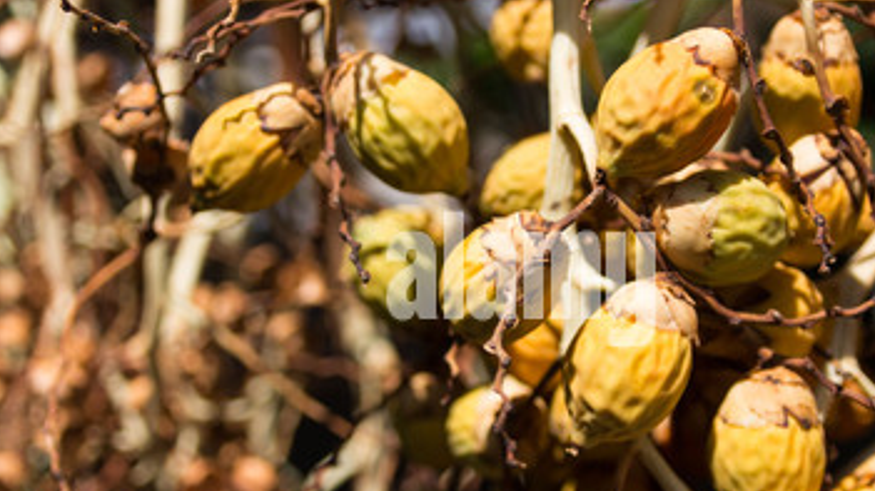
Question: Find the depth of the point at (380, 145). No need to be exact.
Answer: about 52 cm

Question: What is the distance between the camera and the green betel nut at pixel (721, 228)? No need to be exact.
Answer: about 48 cm

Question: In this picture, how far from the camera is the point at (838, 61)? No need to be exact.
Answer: about 53 cm

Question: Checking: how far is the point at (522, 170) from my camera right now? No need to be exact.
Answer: about 54 cm

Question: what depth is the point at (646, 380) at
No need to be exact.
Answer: about 48 cm

